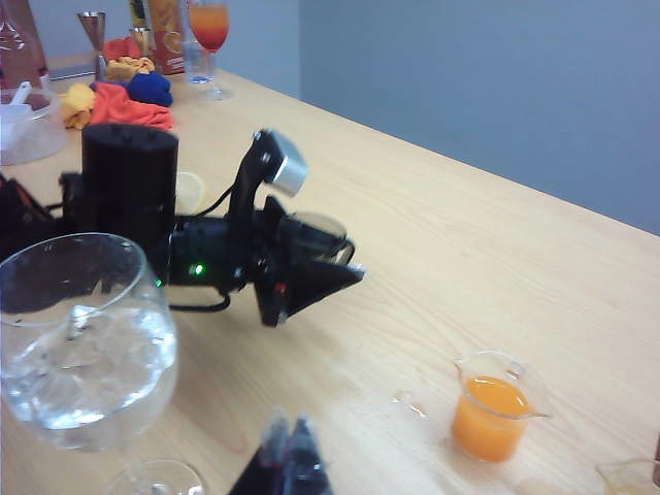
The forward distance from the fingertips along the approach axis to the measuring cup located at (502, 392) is 18.1 cm.
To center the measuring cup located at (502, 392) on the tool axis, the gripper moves 12.9 cm to the right and 19.3 cm down.
